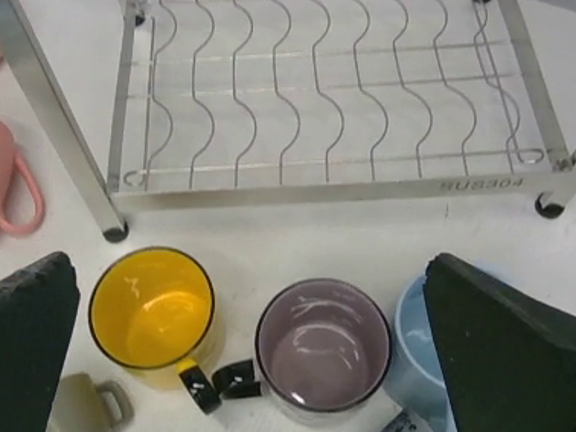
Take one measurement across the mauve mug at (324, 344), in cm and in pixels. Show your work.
Physical size: about 9.2 cm
Edge pixels: (278, 404), (364, 293)
Size in pixels = sqrt((364 - 278)^2 + (404 - 293)^2) = 140 px
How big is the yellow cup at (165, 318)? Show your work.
Physical size: about 10.0 cm
Edge pixels: (96, 285), (221, 345)
Size in pixels = sqrt((221 - 96)^2 + (345 - 285)^2) = 139 px
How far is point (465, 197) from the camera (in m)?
0.527
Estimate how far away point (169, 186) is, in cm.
55.2
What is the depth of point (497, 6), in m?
0.615
